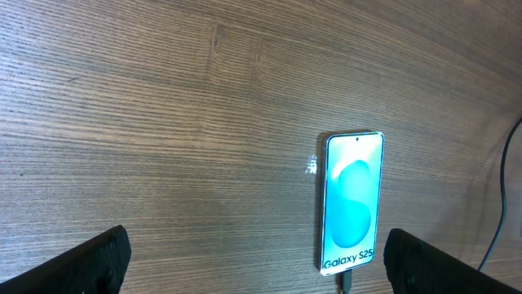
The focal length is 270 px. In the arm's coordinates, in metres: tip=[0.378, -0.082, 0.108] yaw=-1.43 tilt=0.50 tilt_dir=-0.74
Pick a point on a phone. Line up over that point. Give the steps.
Phone: pixel (352, 202)
Where the gripper would land: (198, 169)
Error right in the image ≈ 0.152 m
Error up in the image ≈ -0.045 m
Image right, in the arm's axes = (cos(yaw), sin(yaw)) = (cos(-1.43), sin(-1.43)) = (0.140, -0.990)
Image up, in the arm's axes = (-sin(yaw), cos(yaw)) = (0.990, 0.140)
Move = error right · image right + error up · image up = 0.152 · (0.140, -0.990) + (-0.045) · (0.990, 0.140) = (-0.023, -0.157) m
Target = tip + move = (0.378, -0.082) + (-0.023, -0.157) = (0.355, -0.239) m
Distance to move = √((-0.023)² + (-0.157)²) = 0.159 m
Lined up already (within 0.02 m)? 0.159 ≥ 0.02, so no
